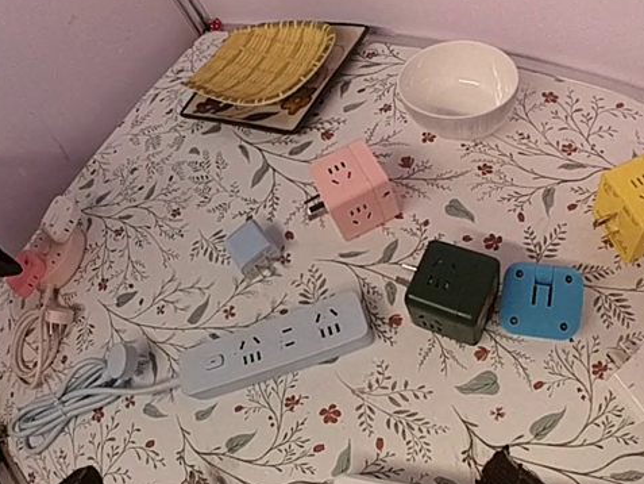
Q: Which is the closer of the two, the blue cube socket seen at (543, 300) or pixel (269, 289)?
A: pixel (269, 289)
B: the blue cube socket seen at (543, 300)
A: B
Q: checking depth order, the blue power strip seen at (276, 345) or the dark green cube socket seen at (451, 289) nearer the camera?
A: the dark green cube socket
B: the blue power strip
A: A
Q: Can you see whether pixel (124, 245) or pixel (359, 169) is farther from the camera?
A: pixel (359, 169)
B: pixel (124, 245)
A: B
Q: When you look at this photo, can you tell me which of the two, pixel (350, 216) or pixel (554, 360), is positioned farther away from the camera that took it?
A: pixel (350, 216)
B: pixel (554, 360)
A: A
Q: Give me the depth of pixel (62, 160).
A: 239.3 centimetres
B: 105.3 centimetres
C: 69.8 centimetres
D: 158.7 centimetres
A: C
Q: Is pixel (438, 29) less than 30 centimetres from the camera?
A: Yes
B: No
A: B
